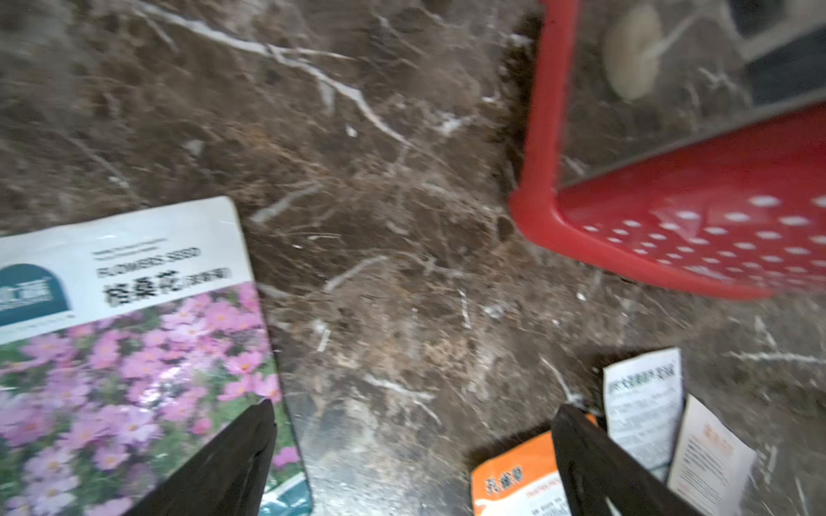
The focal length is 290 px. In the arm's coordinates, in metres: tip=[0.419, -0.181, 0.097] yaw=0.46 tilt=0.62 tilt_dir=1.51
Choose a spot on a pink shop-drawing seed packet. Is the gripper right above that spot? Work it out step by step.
Pink shop-drawing seed packet: pixel (136, 355)
Where the gripper would land: (362, 356)
Offset right in the image ~ -0.108 m
Offset up in the image ~ 0.010 m
Image right, in the arm's axes = (cos(yaw), sin(yaw)) = (cos(0.46), sin(0.46)) = (0.896, 0.444)
Image up, in the arm's axes = (-sin(yaw), cos(yaw)) = (-0.444, 0.896)
Move = offset right * image right + offset up * image up = -0.108 * (0.896, 0.444) + 0.010 * (-0.444, 0.896) = (-0.101, -0.039) m
Goal = tip + move = (0.419, -0.181) + (-0.101, -0.039) = (0.318, -0.220) m
Distance to move = sqrt((-0.101)**2 + (-0.039)**2) = 0.108 m
Lined up (within 0.02 m)? 0.108 >= 0.02, so no
